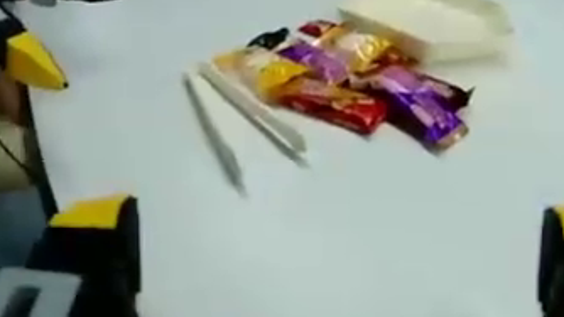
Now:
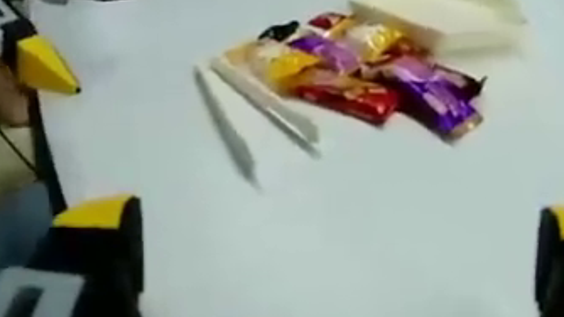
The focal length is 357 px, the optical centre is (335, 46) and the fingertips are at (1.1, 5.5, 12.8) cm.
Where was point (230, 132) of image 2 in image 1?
[218, 140]
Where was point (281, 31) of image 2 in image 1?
[271, 38]
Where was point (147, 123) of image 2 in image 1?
[136, 127]
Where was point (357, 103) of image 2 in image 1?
[344, 114]
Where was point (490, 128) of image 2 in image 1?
[477, 138]
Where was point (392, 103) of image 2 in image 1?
[380, 114]
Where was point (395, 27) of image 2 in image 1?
[384, 37]
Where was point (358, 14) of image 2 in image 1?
[348, 22]
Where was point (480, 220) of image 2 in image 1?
[465, 230]
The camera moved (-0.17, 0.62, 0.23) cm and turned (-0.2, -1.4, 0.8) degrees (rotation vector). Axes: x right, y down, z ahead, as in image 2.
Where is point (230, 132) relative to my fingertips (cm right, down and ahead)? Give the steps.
Match in image 1: (218, 140)
Lens distortion: small
Without the rotation = (218, 140) rotated by (0.2, 1.4, -0.8) degrees = (229, 140)
Disparity in y = 140 − 132 = 8 px, too small to triangulate
Depth ≈ 21.8 cm
Right of the camera ≈ -6.8 cm
Down from the camera ≈ 5.6 cm
From the fingertips = (right, down, depth) − fingertips = (-6.8, 5.6, 21.8) − (1.1, 5.5, 12.8) = (-7.9, 0.1, 9.0) cm
Is that point where the fingertips would close? no
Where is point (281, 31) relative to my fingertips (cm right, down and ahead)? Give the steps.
Match in image 1: (271, 38)
Lens distortion: small
Without the rotation = (271, 38) rotated by (0.2, 1.4, -0.8) degrees = (280, 38)
Disparity in y = 38 − 31 = 7 px, too small to triangulate
Depth ≈ 34.0 cm
Right of the camera ≈ -5.3 cm
Down from the camera ≈ -1.4 cm
From the fingertips = (right, down, depth) − fingertips = (-5.3, -1.4, 34.0) − (1.1, 5.5, 12.8) = (-6.4, -6.9, 21.2) cm
Is that point where the fingertips would close? no
